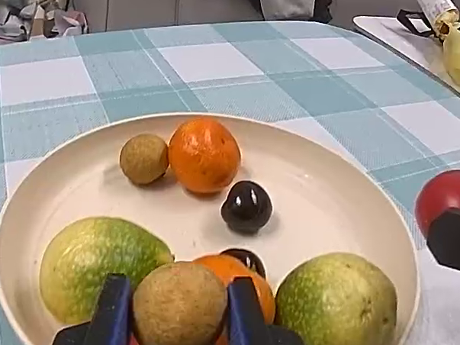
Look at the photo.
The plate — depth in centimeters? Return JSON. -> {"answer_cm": 25.6}
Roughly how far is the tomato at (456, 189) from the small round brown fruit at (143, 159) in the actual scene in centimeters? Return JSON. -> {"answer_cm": 16.3}
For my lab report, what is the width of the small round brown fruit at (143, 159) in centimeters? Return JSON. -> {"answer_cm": 2.7}
